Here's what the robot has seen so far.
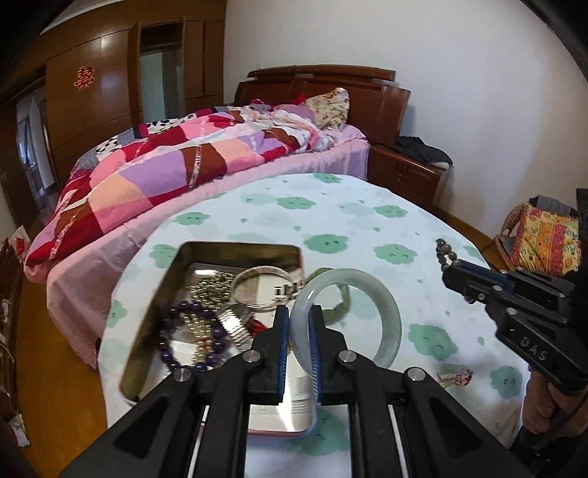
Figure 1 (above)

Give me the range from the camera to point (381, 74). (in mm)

1203 millimetres.

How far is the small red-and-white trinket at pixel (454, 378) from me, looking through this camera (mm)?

171 millimetres.

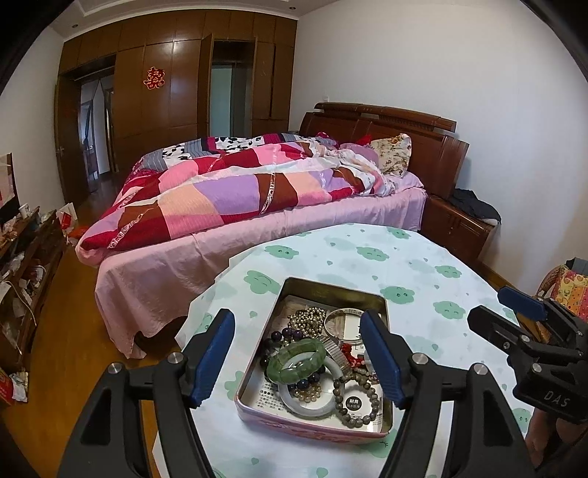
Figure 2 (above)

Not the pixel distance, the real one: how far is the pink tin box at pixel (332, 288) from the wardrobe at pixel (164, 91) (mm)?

3255 millimetres.

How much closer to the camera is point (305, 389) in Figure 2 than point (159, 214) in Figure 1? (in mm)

455 millimetres.

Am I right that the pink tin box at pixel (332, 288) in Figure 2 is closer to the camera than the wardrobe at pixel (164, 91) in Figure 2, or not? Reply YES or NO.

YES.

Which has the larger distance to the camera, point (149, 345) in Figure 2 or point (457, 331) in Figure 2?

Point (149, 345) in Figure 2.

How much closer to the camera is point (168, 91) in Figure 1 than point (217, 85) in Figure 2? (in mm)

412 millimetres.

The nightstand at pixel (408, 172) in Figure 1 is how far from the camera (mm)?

1280 millimetres.

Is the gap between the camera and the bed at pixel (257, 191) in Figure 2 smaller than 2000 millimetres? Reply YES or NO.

YES.

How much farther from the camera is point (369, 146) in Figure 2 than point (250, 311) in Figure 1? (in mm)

1445 millimetres.

